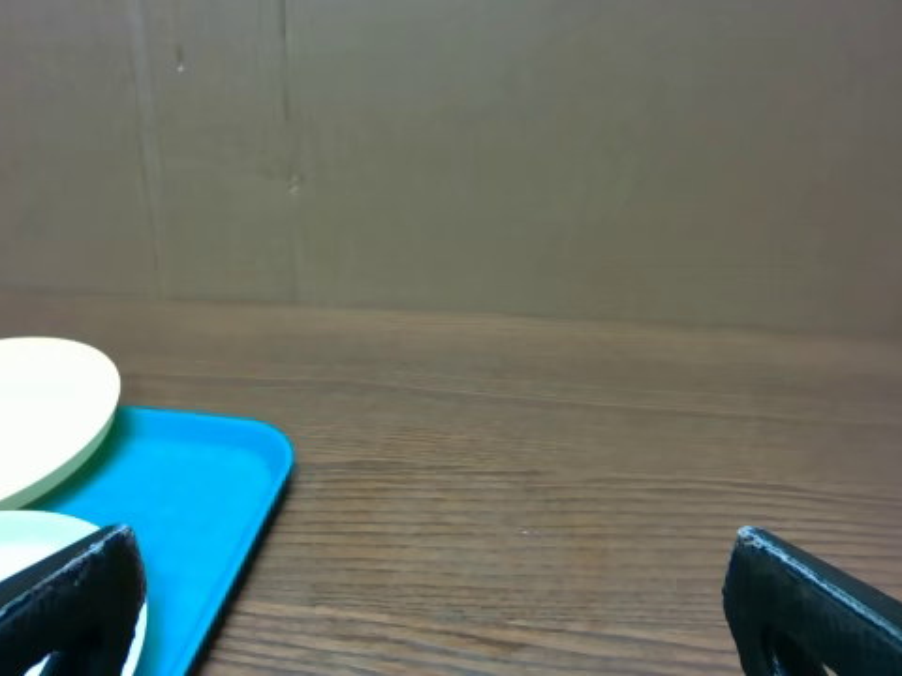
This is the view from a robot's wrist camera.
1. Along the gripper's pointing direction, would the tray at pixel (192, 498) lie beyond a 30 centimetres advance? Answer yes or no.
no
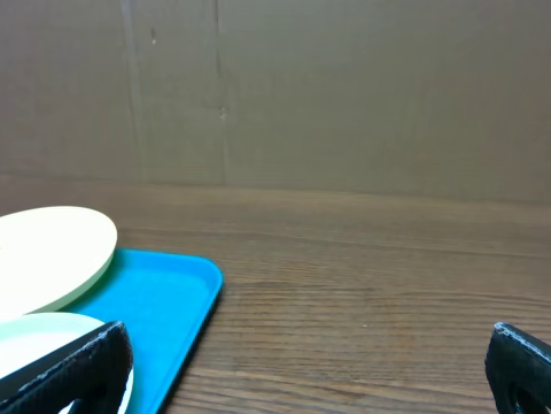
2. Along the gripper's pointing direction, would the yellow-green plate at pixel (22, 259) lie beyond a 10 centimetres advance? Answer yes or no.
yes
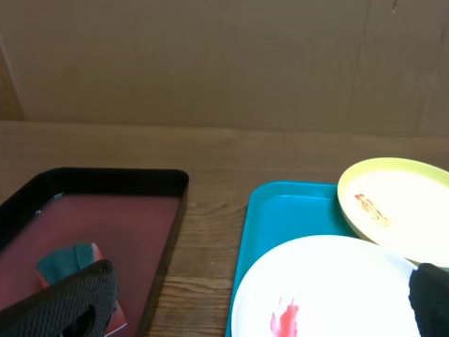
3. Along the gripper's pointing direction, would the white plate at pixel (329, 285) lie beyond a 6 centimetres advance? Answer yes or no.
yes
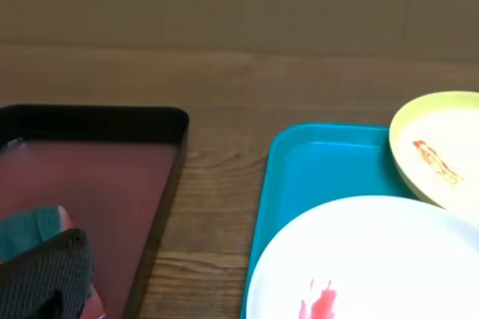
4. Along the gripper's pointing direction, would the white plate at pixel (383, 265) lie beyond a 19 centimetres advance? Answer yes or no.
no
